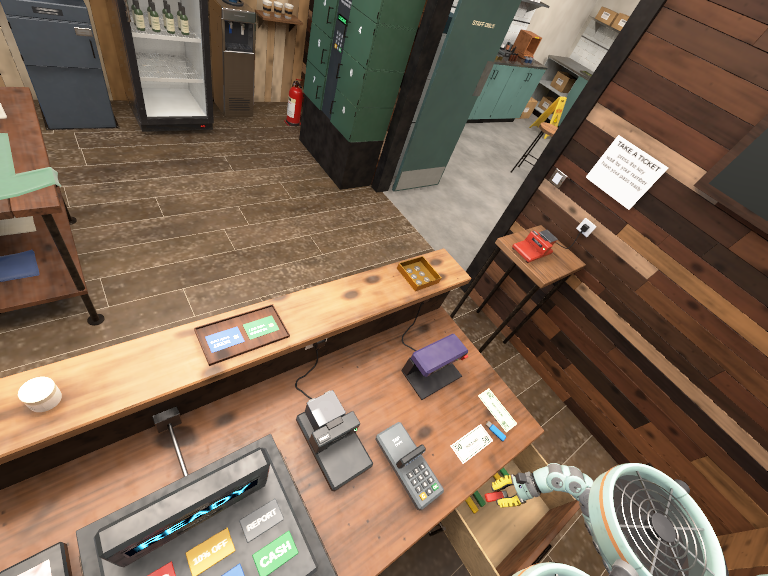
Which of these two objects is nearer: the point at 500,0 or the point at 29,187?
the point at 29,187

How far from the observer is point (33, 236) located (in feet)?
6.66

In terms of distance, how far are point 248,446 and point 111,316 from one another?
1729mm

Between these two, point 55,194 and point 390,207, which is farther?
point 390,207

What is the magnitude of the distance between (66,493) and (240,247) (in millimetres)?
2067

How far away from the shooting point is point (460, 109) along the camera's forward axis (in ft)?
11.42

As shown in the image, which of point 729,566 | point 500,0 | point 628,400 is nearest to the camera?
point 729,566

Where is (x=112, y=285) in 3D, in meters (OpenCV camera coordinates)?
(-1.666, -0.015, 2.279)

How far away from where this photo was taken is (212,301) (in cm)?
240.3

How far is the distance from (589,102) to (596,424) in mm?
2016

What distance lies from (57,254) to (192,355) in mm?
1685

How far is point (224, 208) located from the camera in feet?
9.82

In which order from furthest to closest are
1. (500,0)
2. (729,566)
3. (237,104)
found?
1. (237,104)
2. (500,0)
3. (729,566)

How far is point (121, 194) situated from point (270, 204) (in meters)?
1.07

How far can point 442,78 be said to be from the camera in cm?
308.4

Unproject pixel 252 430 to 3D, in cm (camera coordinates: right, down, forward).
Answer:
(-38.8, 42.0, 109.6)

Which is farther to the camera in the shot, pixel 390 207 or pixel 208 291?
pixel 390 207

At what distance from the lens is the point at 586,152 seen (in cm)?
211.1

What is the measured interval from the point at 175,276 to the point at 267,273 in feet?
1.91

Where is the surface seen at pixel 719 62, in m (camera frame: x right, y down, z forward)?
(1.441, -0.969, 1.595)

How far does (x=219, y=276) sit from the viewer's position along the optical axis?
254.6 centimetres

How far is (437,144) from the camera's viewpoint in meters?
3.67

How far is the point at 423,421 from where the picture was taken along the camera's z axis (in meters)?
1.27
